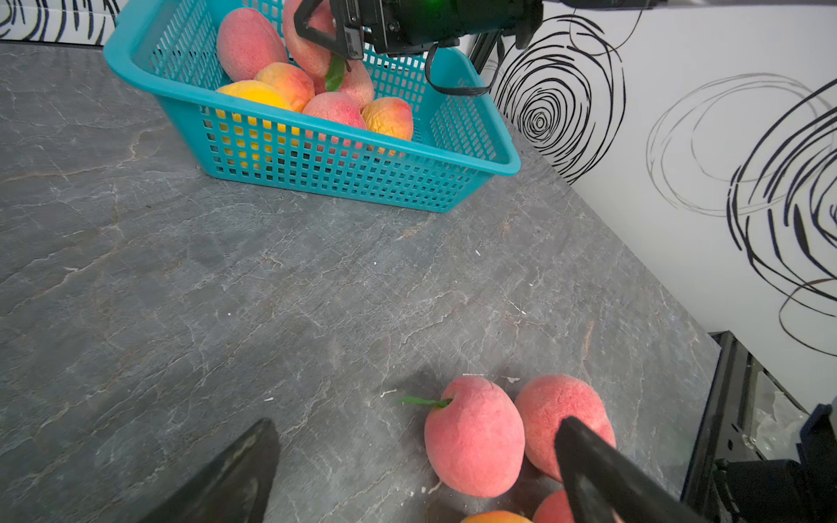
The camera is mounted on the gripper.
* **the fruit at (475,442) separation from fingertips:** 118 millimetres
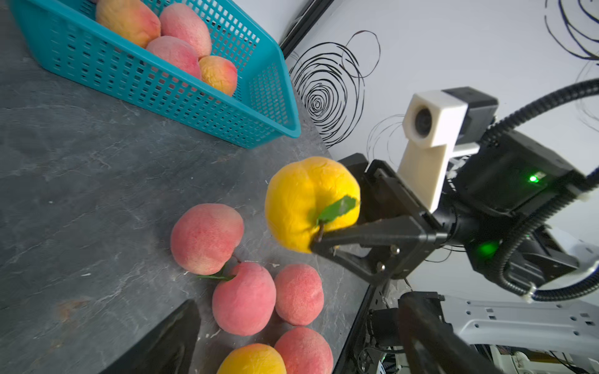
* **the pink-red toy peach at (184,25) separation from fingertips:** 410 millimetres
